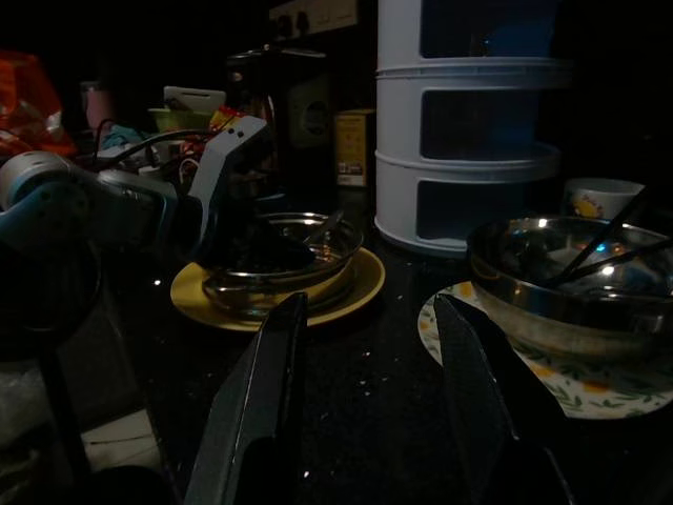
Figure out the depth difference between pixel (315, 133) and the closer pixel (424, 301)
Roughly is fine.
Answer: Approx. 37 cm
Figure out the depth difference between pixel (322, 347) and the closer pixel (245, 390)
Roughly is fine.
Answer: Approx. 27 cm
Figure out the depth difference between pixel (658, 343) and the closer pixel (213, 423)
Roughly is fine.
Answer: Approx. 19 cm
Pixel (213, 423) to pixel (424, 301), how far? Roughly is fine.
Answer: Approx. 36 cm
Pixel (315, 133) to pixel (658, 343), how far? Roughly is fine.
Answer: Approx. 63 cm
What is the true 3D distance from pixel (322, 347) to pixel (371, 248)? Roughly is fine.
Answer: Approx. 22 cm
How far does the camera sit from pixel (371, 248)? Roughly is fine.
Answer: Approx. 55 cm
